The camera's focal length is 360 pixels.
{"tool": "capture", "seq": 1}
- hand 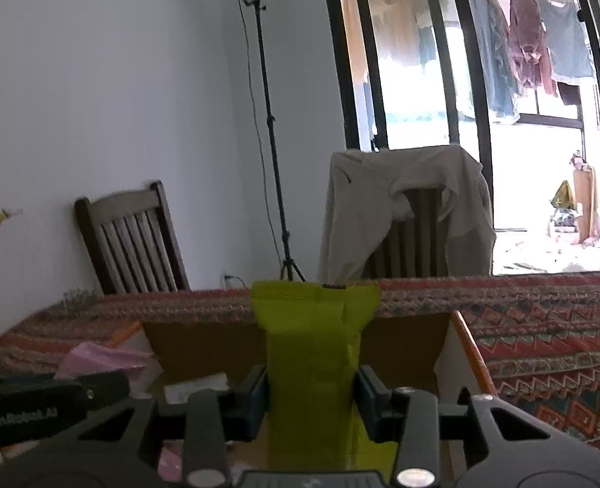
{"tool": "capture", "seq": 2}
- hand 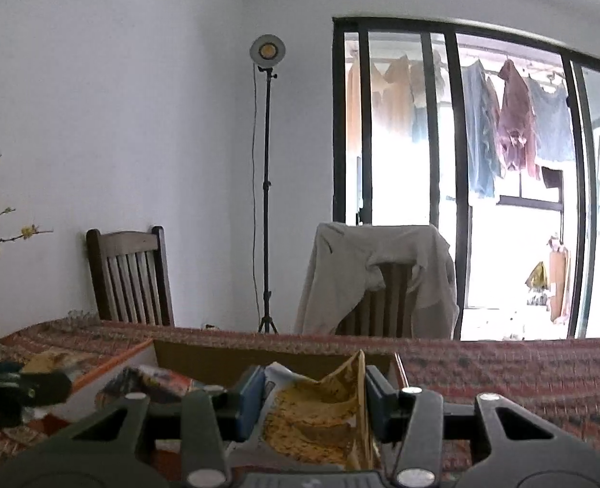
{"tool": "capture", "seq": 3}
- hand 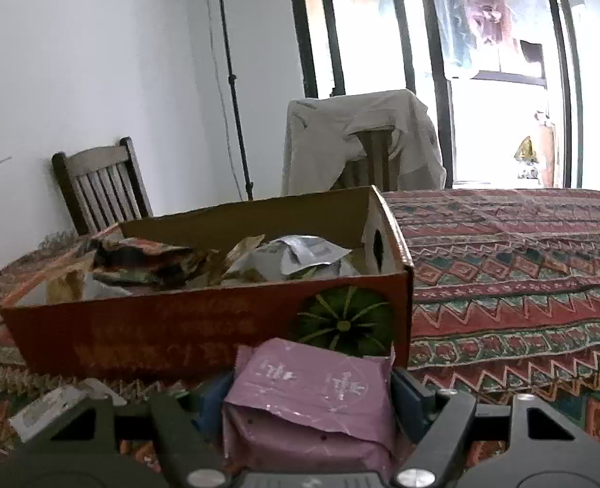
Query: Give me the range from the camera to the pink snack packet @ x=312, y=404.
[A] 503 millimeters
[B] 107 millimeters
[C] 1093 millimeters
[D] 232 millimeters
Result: B
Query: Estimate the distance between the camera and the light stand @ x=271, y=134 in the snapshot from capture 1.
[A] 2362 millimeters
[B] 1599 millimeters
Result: B
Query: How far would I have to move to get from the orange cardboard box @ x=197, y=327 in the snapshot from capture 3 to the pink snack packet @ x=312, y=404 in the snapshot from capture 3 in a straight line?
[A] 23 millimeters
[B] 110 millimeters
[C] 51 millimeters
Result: B
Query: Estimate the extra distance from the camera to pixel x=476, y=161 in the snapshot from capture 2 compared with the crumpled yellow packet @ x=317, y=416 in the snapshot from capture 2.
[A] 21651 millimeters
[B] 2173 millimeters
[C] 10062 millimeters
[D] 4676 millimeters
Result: B
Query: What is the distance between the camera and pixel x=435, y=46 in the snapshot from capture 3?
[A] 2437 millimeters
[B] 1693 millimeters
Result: B
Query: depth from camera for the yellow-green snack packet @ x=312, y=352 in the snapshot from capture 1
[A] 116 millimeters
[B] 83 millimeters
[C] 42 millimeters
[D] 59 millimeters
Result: A
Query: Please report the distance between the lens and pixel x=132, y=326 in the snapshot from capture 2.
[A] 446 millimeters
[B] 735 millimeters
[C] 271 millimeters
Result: B
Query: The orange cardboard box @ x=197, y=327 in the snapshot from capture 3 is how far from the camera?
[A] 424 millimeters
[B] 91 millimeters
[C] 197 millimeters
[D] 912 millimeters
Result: C
